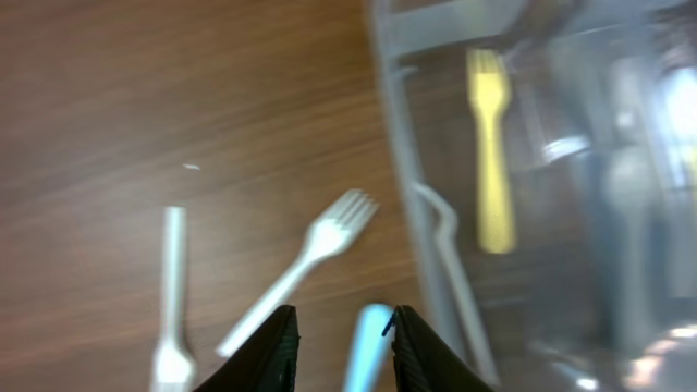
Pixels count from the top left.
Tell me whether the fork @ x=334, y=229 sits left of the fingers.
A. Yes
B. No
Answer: A.
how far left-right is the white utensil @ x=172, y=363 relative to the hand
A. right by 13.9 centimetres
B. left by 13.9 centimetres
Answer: B.
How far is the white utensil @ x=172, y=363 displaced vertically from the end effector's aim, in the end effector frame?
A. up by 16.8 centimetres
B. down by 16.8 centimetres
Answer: B.
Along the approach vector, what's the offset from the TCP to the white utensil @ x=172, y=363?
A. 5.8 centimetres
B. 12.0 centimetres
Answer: B.
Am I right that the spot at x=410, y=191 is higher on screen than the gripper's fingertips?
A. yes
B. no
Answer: A.
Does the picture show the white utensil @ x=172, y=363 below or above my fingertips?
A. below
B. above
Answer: A.
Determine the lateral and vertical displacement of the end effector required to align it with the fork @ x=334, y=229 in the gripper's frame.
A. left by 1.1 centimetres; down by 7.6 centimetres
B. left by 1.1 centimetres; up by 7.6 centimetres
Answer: A.
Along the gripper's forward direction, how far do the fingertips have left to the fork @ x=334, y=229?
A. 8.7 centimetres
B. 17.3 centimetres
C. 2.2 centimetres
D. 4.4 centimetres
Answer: B.
